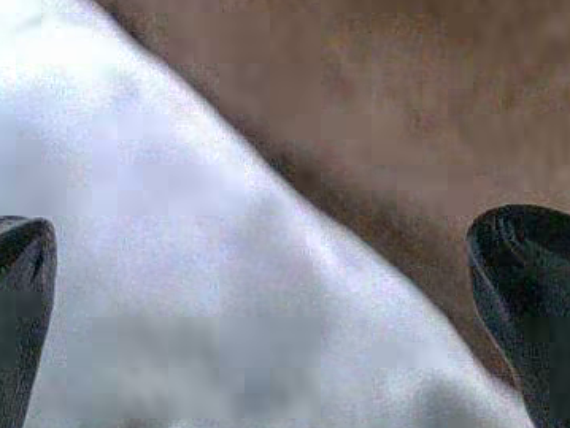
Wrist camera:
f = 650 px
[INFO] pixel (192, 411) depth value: 16cm
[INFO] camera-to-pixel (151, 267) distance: 16cm
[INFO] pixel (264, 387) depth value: 16cm
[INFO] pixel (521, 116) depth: 22cm
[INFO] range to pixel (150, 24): 24cm
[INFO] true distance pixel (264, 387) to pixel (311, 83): 11cm
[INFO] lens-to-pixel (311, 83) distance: 22cm
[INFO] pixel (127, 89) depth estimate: 17cm
